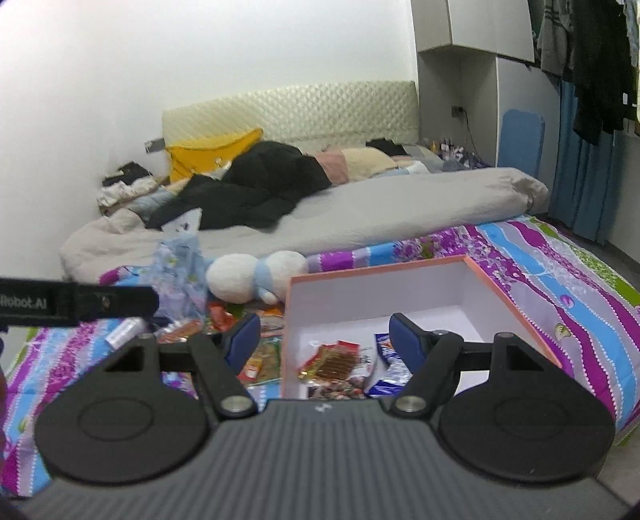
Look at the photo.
Distance, pixel (379, 261) to pixel (261, 156)? (in meters)
Around 0.60 metres.

Distance, pixel (259, 28) to pixel (334, 92)? (in meters)
Around 0.71 metres.

Distance, pixel (372, 181) to pixel (436, 99)? (in meters)
Around 1.34 metres.

Depth of pixel (259, 28) from the viewer? (in meters)
Around 1.58 metres.

How much farther into the scene does pixel (436, 99) lie than pixel (372, 181)? (in meters)
Around 0.81 metres.

Is pixel (317, 156) located more distant from the camera compared to pixel (379, 261)?
Yes.

